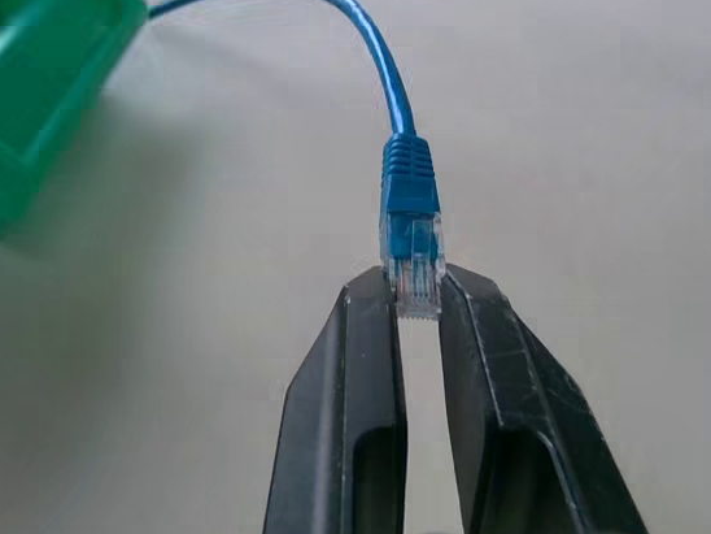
the spot at pixel (193, 189) observed depth	17.4 cm
closest to lens, the spot at pixel (53, 168) or the spot at pixel (160, 264)	the spot at pixel (160, 264)
camera depth of the spot at pixel (492, 295)	8.1 cm
the spot at pixel (540, 383) distance from viewpoint	6.6 cm
